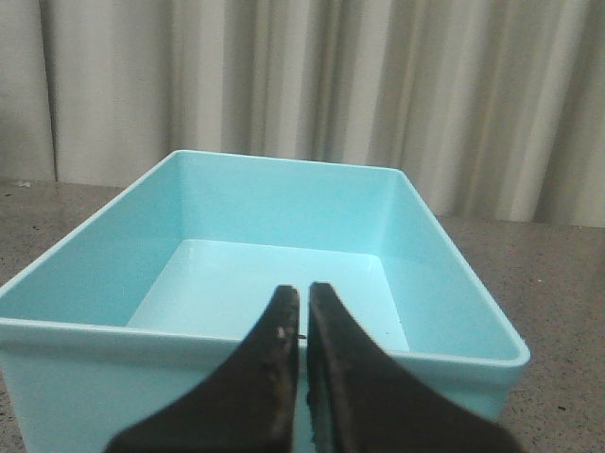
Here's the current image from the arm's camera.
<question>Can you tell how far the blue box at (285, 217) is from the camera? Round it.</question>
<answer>0.50m</answer>
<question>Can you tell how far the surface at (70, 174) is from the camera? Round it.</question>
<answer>0.65m</answer>
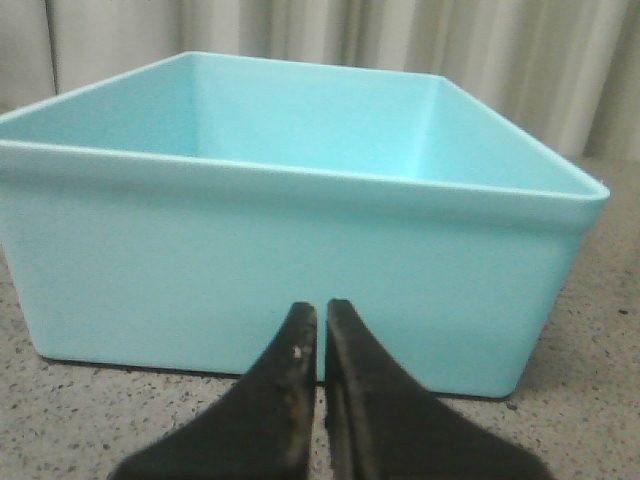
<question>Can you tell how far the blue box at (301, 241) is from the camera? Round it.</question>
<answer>0.19m</answer>
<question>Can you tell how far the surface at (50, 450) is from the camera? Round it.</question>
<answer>0.19m</answer>
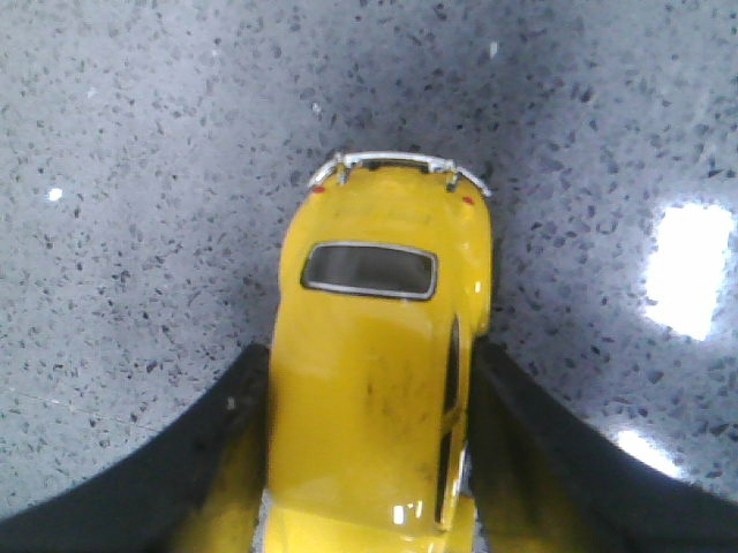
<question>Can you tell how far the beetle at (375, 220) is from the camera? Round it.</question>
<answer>0.11m</answer>
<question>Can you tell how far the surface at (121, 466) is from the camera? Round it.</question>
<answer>0.07m</answer>
